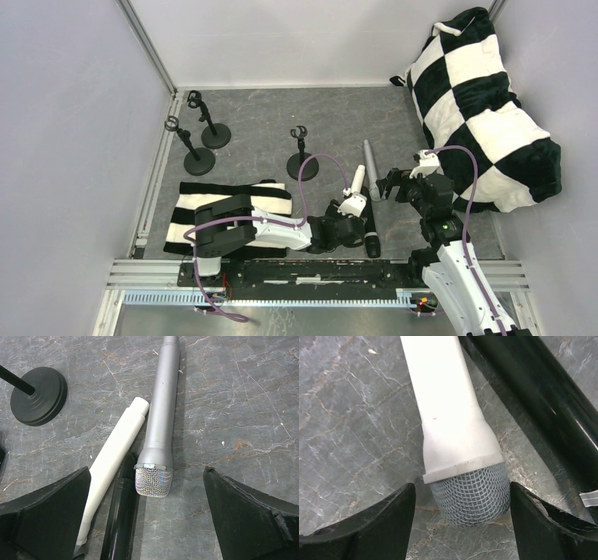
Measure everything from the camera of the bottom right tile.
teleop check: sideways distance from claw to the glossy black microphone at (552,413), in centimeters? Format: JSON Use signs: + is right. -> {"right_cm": 5.2}
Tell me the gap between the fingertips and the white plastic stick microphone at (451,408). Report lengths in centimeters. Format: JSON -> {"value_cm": 5.5}
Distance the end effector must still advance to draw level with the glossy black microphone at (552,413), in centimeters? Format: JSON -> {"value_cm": 2.0}
